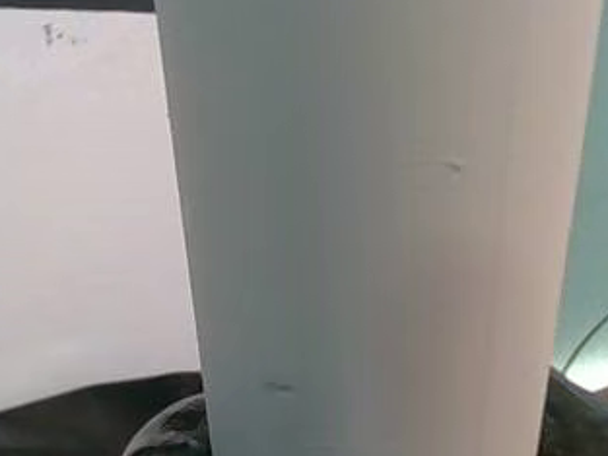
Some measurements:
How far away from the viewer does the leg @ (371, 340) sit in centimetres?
6.1 cm.

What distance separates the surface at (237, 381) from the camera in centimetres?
6.6 cm.

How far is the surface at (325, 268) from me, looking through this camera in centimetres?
6.0 cm.

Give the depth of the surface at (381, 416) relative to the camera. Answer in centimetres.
6.2 cm.

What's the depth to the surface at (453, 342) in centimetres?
6.1 cm.

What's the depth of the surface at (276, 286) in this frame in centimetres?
6.2 cm.

